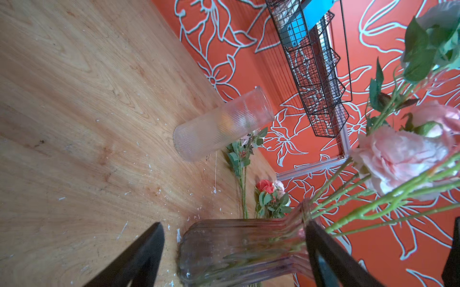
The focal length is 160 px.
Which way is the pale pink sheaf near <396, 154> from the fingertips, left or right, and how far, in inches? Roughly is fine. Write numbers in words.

seven inches to the right

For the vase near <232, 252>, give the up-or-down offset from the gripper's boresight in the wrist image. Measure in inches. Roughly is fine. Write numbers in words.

six inches down

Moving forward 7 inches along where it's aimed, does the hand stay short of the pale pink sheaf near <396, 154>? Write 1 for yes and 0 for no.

0

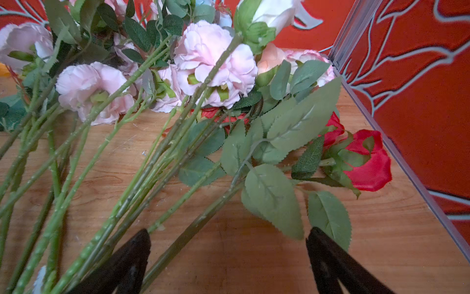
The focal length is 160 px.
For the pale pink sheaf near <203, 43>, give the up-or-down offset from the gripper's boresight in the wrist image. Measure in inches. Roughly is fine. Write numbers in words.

four inches up

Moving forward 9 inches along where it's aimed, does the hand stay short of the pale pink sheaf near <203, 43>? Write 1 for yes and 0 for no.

0

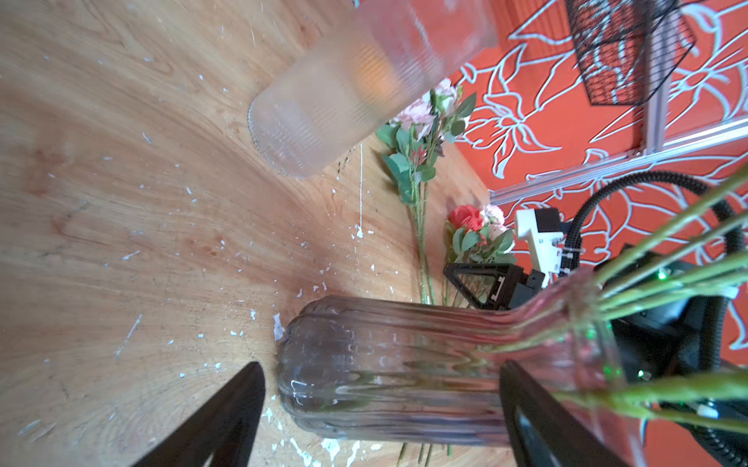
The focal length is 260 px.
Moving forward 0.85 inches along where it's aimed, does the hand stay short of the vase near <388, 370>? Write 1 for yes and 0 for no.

1

